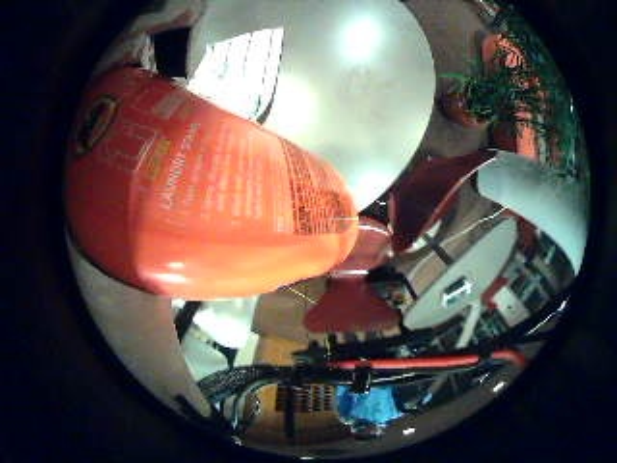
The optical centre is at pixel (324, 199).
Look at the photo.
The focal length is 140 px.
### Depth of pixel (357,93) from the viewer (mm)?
Pixel (357,93) sits about 260 millimeters away.

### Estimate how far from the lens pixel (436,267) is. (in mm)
1806 millimeters from the camera.

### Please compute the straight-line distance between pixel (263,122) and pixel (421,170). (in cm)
They're about 58.8 centimeters apart.

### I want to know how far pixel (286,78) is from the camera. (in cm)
It's about 24.3 centimeters away.

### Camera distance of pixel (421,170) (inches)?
That's 21.2 inches.

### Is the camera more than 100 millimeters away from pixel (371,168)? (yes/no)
Yes.

